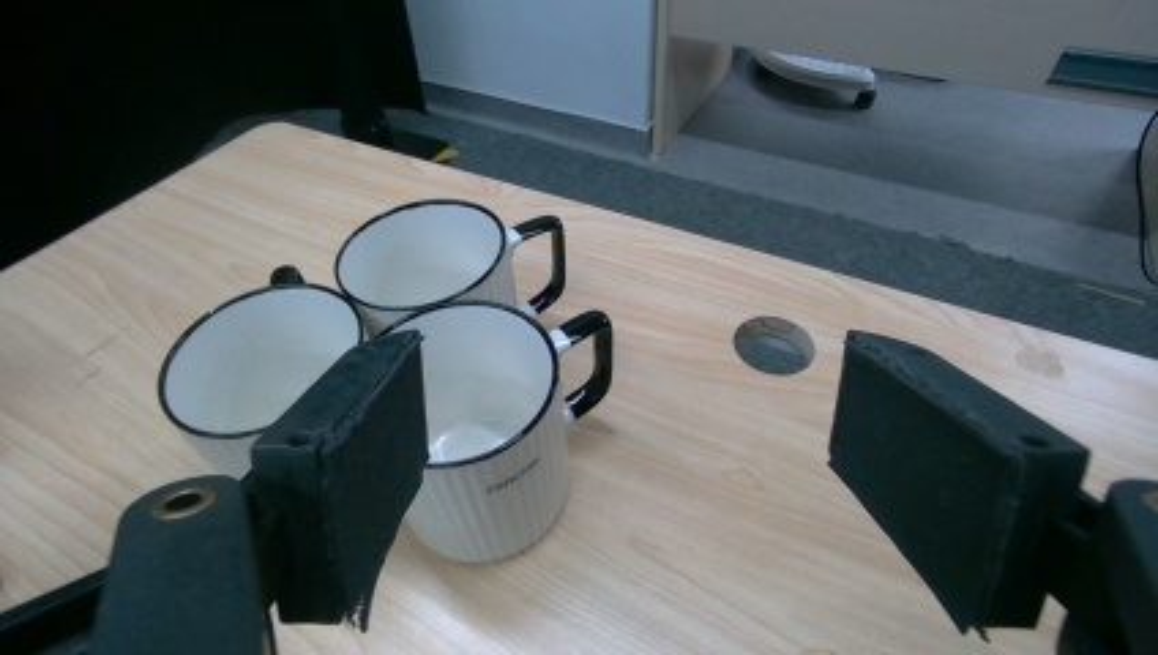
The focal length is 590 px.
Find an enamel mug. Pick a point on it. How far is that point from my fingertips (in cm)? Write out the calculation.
Where the fingertips would meet: at (623, 372), depth ≈ 11.2 cm
Enamel mug: at (501, 410), depth ≈ 30.3 cm
Forward = object depth - fingertip depth = 30.3 - 11.2 = 19.1 cm
Right of the fingertips ≈ -4.7 cm
Down from the fingertips ≈ 3.4 cm
Total distance = √(forward² + right² + down²) = √(19.1² + (-4.7)² + 3.4²) = 20.0 cm
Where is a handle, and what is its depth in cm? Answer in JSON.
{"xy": [588, 323], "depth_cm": 27.8}
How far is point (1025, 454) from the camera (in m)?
0.062
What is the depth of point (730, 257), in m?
0.431
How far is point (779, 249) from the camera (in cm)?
134.2
